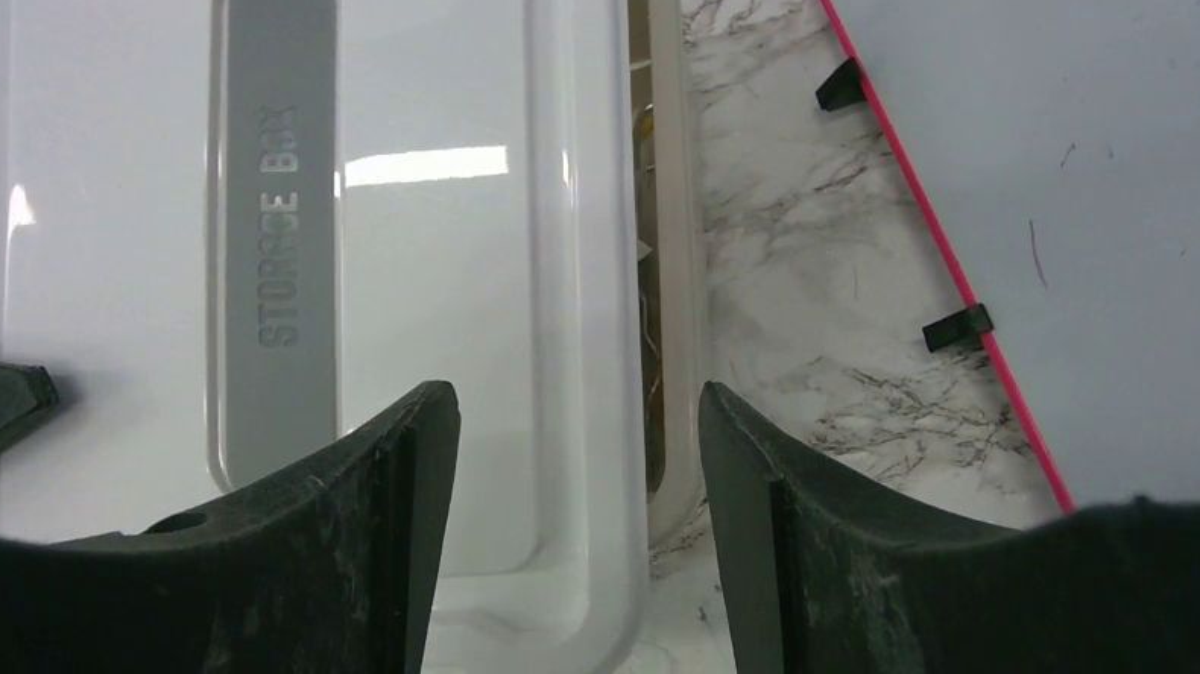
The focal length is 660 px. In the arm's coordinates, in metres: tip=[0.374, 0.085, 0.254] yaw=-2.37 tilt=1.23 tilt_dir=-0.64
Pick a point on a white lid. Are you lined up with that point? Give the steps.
White lid: at (459, 233)
Going straight down, the gripper lands at: (763, 475)
Error right in the picture ≈ -0.045 m
Error up in the picture ≈ 0.055 m
Picture right, in the arm's axes = (cos(yaw), sin(yaw)) = (cos(-2.37), sin(-2.37)) = (-0.717, -0.697)
Picture up, in the arm's axes = (-sin(yaw), cos(yaw)) = (0.697, -0.717)
Move = error right × picture right + error up × picture up = -0.045 × (-0.717, -0.697) + 0.055 × (0.697, -0.717) = (0.071, -0.008) m
Target = tip + move = (0.374, 0.085) + (0.071, -0.008) = (0.445, 0.077) m
Length of the move = √(0.071² + (-0.008)²) = 0.071 m
Lined up (within 0.02 m)? 0.071 ≥ 0.02, so no
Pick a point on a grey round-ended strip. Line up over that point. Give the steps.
Grey round-ended strip: at (275, 141)
Going straight down, the gripper lands at: (763, 475)
Error right in the picture ≈ -0.093 m
Error up in the picture ≈ 0.082 m
Picture right, in the arm's axes = (cos(yaw), sin(yaw)) = (cos(-2.37), sin(-2.37)) = (-0.717, -0.697)
Picture up, in the arm's axes = (-sin(yaw), cos(yaw)) = (0.697, -0.717)
Move = error right × picture right + error up × picture up = -0.093 × (-0.717, -0.697) + 0.082 × (0.697, -0.717) = (0.124, 0.006) m
Target = tip + move = (0.374, 0.085) + (0.124, 0.006) = (0.498, 0.091) m
Length of the move = √(0.124² + 0.006²) = 0.124 m
Already lined up (within 0.02 m)? 0.124 ≥ 0.02, so no
